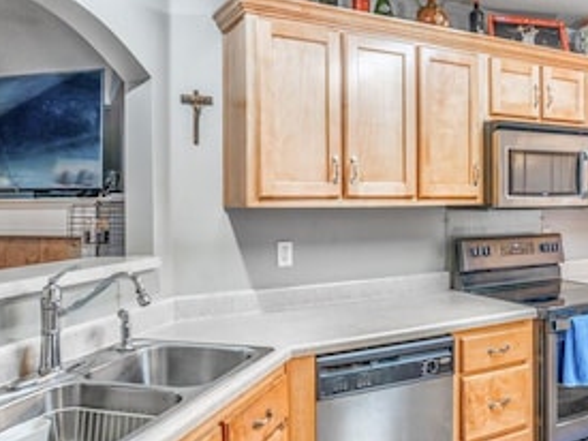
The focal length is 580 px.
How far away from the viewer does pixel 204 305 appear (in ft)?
8.51

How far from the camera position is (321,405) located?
81.5 inches

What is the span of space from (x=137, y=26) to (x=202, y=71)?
324 mm

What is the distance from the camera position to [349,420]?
2.11 meters

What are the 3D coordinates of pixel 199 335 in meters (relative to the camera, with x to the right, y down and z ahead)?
(-0.34, 0.43, 2.27)

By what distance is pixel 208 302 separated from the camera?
8.53 ft

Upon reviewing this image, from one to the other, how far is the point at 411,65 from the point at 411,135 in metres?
0.33

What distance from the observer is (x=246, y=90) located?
7.63 feet

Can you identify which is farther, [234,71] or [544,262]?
[544,262]

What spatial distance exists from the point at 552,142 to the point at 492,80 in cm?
47

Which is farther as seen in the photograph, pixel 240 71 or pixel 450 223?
pixel 450 223

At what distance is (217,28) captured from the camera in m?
2.57

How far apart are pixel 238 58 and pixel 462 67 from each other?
1095mm

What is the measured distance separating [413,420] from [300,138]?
3.97 ft

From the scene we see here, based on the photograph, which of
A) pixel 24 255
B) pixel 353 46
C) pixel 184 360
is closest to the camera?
pixel 184 360

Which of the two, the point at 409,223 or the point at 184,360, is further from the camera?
the point at 409,223

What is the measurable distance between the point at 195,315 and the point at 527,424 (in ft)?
5.03

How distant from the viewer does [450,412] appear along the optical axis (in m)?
2.29

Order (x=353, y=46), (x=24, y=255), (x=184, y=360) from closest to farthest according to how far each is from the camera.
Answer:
(x=184, y=360) < (x=353, y=46) < (x=24, y=255)

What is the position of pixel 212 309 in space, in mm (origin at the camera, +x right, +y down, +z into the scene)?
(-334, 384, 2607)

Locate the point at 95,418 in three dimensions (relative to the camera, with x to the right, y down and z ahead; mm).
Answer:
(-544, 555, 1736)

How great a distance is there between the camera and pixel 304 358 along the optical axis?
2061 mm

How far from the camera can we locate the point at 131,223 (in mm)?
2544
